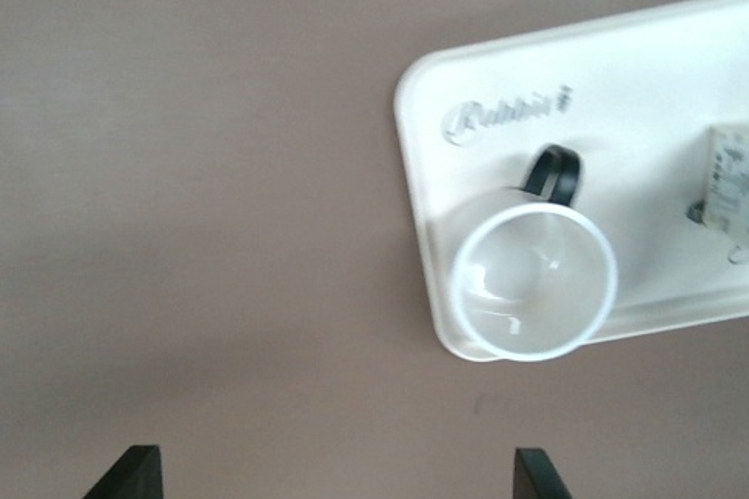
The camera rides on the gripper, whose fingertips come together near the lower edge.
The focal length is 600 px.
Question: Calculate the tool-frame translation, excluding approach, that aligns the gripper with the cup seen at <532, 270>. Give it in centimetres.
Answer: right 12cm, up 3cm

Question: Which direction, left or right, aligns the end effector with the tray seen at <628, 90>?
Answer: right

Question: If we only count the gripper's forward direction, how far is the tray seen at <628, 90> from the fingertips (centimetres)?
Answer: roughly 25cm

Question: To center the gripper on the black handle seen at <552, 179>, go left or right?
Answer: right

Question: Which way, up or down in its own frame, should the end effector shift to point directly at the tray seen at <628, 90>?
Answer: up

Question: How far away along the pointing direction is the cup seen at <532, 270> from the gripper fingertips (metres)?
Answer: roughly 0.27m

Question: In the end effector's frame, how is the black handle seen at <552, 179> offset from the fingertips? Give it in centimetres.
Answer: right 12cm, up 9cm, forward 21cm

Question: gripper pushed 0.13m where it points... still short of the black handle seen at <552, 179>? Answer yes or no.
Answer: yes

